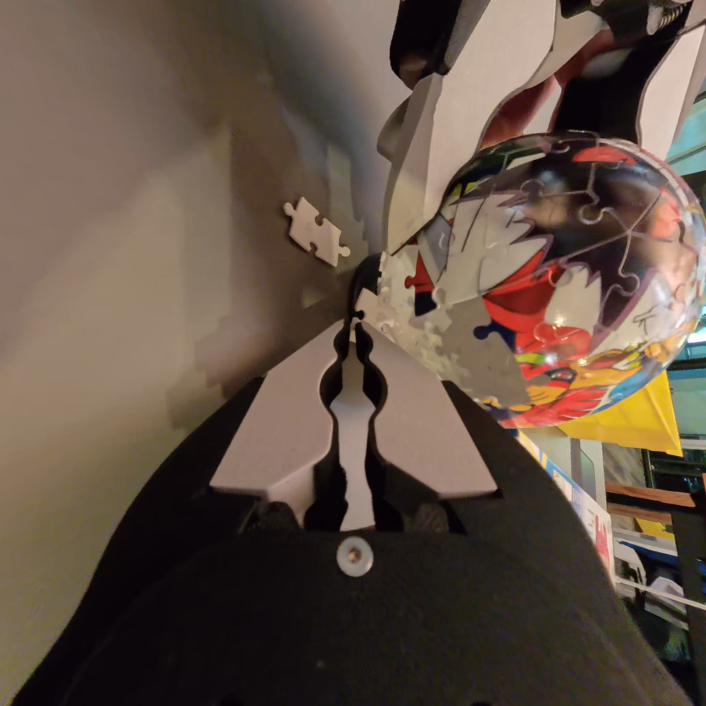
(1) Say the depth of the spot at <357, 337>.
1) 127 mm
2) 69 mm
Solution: 1) 127 mm
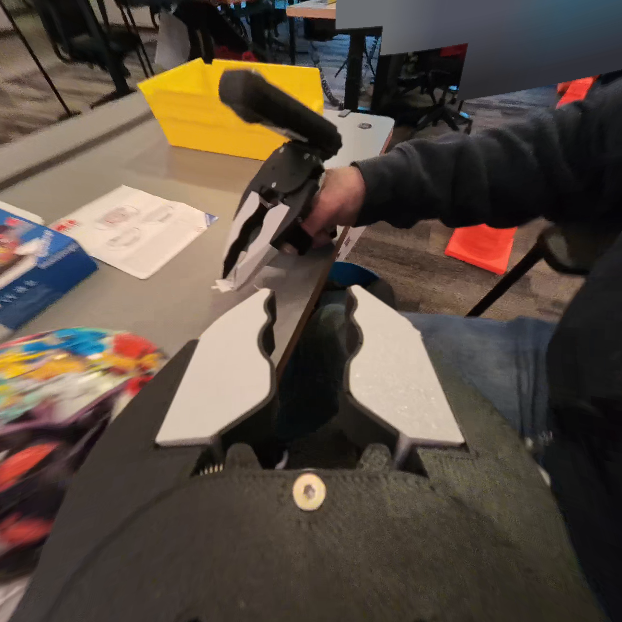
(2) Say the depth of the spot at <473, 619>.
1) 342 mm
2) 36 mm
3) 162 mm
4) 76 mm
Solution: 2) 36 mm
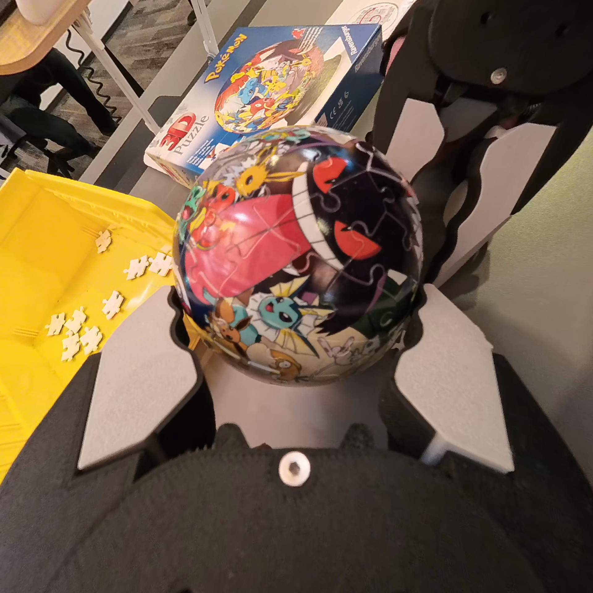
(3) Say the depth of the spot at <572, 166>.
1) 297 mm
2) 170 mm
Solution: 2) 170 mm
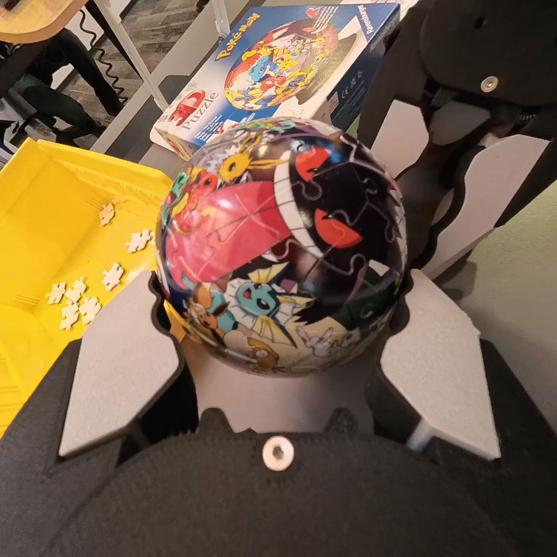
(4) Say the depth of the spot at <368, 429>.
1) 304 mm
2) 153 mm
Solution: 2) 153 mm
